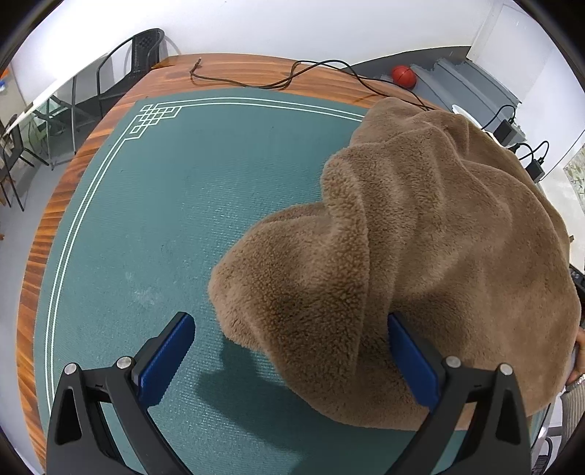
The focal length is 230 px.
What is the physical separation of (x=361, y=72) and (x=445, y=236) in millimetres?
1804

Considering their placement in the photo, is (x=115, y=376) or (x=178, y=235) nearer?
(x=115, y=376)

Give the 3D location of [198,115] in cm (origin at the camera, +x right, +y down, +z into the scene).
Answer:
(-11.2, -16.7, 23.1)

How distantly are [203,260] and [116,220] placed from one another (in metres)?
0.10

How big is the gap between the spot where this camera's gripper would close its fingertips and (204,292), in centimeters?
6.3

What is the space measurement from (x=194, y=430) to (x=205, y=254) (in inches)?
5.26

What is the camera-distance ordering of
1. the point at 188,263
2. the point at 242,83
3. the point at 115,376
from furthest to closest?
the point at 242,83, the point at 188,263, the point at 115,376

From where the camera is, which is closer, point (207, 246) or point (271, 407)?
point (271, 407)

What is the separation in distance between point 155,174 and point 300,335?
0.655 feet

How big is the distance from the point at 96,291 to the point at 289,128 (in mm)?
258

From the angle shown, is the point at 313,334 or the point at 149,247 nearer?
the point at 313,334

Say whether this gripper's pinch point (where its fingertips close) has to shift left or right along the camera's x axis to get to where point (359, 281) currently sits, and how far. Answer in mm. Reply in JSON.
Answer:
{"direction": "right", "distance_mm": 31}

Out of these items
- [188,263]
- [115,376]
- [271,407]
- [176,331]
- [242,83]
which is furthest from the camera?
[242,83]

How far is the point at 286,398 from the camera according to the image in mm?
129

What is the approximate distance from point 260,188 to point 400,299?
0.471 feet

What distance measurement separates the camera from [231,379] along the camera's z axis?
0.13m

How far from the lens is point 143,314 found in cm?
13.8

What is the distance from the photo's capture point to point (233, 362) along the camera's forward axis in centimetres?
13.5

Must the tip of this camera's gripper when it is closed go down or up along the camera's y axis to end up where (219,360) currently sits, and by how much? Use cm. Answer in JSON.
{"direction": "down", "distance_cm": 3.9}

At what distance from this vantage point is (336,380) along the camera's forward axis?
0.10m

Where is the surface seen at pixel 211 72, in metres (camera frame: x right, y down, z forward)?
(-0.139, -0.321, 0.299)

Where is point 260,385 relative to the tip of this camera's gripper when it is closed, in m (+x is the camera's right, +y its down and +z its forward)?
(-0.018, 0.056, 0.001)

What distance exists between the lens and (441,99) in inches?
38.69

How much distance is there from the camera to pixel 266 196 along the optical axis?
191 millimetres

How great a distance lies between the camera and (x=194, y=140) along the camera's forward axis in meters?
0.21

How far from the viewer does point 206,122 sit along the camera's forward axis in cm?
22.6

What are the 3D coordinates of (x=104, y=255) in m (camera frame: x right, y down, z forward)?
(-0.160, 0.006, 0.149)
